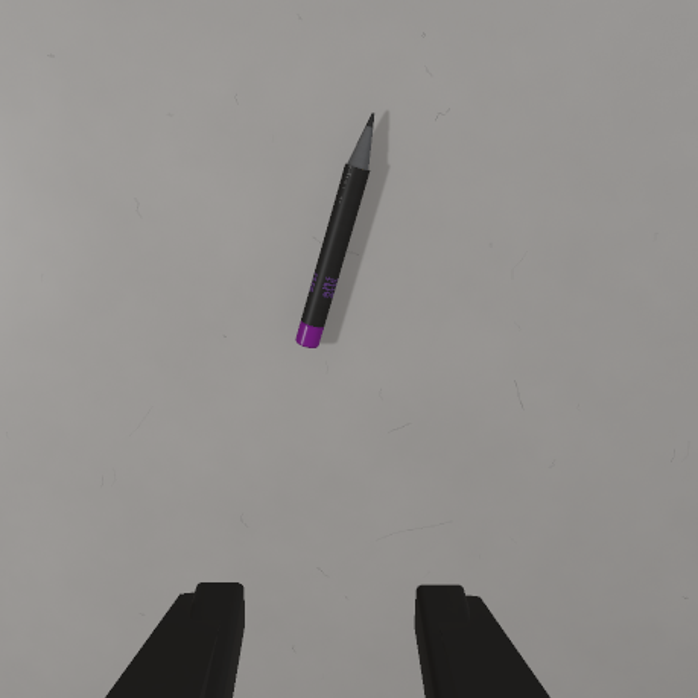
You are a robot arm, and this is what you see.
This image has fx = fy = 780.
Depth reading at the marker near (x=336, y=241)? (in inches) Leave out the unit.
15.5

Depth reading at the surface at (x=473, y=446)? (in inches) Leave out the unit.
17.2

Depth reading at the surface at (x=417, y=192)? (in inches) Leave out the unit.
15.7

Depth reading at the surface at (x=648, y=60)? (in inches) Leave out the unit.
14.8

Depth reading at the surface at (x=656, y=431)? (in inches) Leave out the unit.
16.9

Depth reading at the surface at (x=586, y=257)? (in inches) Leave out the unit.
15.9

